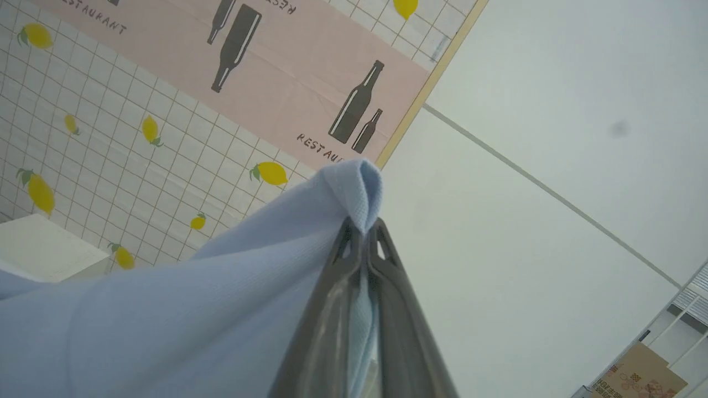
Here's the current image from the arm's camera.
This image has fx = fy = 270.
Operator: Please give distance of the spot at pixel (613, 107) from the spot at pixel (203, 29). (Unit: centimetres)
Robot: 104.6 cm
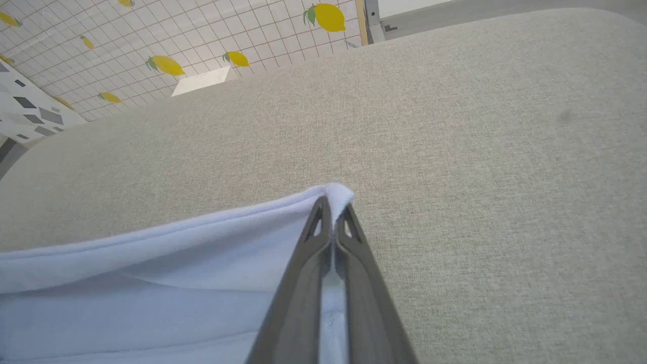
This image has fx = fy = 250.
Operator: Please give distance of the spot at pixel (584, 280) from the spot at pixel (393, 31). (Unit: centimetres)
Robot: 101.7 cm
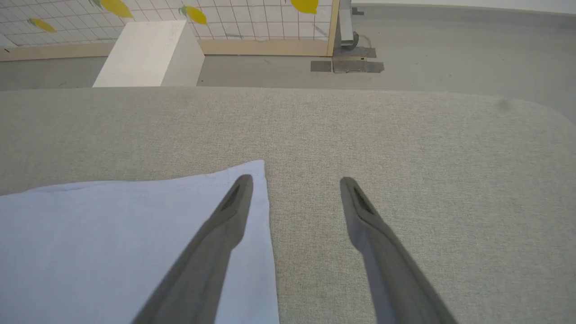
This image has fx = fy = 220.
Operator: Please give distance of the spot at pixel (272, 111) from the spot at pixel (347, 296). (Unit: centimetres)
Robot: 21.7 cm
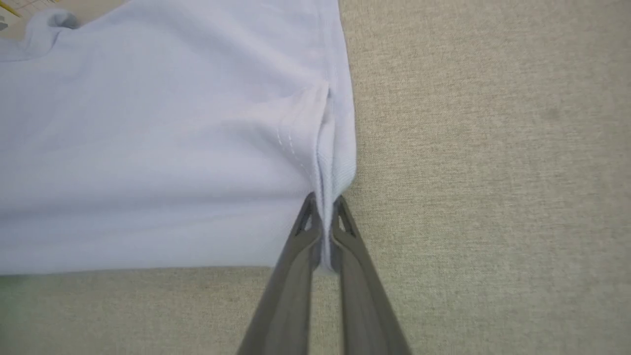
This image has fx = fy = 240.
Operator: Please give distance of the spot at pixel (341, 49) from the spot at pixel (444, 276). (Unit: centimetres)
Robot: 15.0 cm
